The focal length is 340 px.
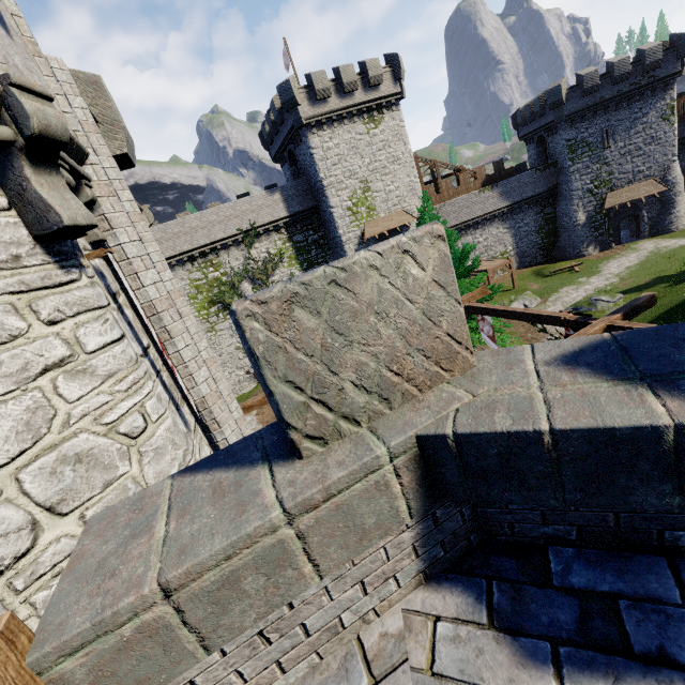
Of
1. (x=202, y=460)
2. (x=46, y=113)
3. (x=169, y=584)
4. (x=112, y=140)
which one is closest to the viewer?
(x=169, y=584)

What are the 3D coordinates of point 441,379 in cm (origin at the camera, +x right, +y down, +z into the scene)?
(65, 24, 226)

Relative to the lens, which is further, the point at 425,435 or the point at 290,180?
the point at 290,180

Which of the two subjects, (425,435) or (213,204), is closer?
(425,435)

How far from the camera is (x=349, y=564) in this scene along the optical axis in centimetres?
193

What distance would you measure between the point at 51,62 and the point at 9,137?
5790mm

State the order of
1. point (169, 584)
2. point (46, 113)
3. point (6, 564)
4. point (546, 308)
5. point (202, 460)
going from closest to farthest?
point (169, 584) → point (202, 460) → point (6, 564) → point (46, 113) → point (546, 308)

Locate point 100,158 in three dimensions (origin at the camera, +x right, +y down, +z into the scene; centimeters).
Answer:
(-535, -405, 756)

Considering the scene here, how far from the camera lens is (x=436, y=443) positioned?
1.88 m

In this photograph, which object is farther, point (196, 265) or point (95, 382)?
point (196, 265)

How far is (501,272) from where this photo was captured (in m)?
40.0

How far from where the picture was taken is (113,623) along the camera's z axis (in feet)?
4.92

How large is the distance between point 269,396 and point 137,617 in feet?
3.68

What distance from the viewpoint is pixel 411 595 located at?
2143 mm

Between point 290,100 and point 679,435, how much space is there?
108 feet

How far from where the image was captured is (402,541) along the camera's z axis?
205 cm

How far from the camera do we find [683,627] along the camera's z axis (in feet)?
5.27

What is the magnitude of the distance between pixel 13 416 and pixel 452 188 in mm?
40370

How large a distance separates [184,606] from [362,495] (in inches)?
38.3

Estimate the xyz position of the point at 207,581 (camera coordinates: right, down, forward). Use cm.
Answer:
(-64, 113, 162)

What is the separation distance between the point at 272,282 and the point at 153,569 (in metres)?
32.0

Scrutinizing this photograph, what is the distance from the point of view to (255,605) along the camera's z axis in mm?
1742

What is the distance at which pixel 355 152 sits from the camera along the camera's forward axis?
3050 cm
